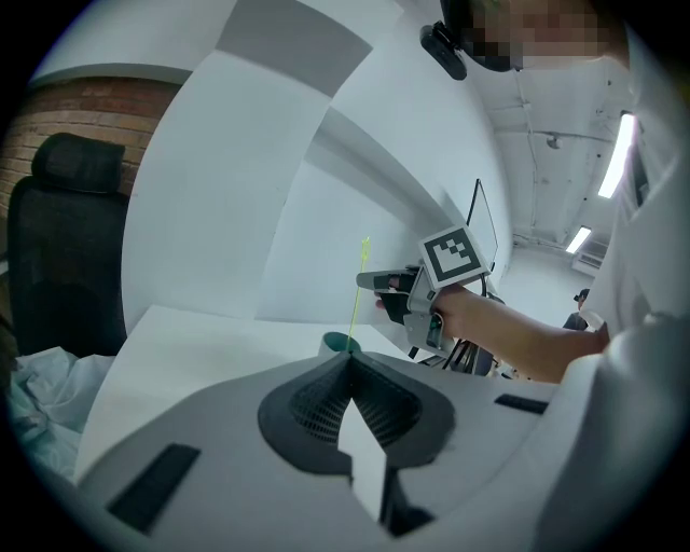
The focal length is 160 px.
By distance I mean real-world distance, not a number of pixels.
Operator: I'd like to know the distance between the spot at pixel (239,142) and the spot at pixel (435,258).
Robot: 48.6 cm
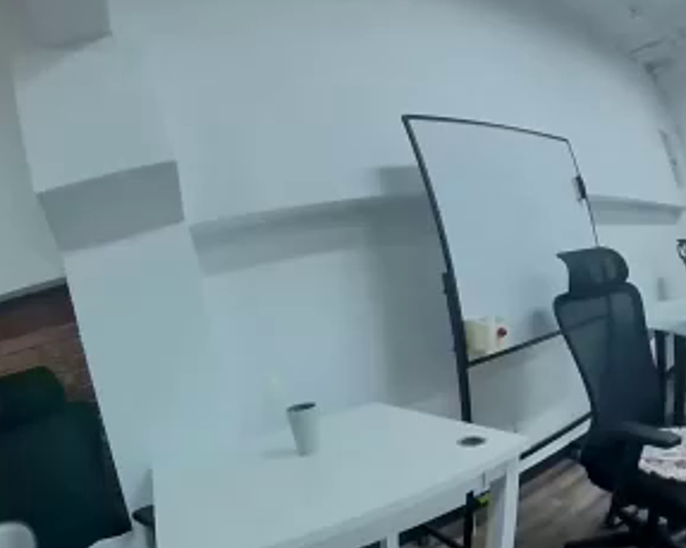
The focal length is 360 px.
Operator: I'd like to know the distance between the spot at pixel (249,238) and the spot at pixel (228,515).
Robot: 99.8 cm
